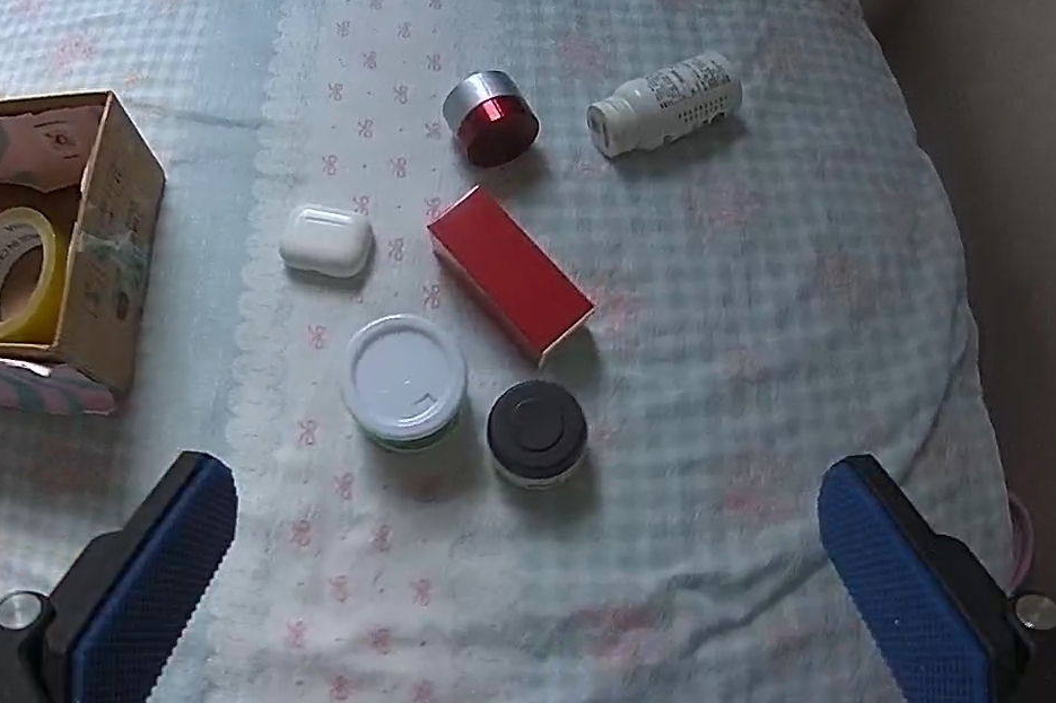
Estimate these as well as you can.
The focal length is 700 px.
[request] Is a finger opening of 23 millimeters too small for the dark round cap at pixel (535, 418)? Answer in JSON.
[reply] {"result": true}
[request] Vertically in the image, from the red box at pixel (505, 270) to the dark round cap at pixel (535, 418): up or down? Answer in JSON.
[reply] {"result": "down"}
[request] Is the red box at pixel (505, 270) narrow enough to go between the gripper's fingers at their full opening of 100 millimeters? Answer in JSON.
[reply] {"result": true}
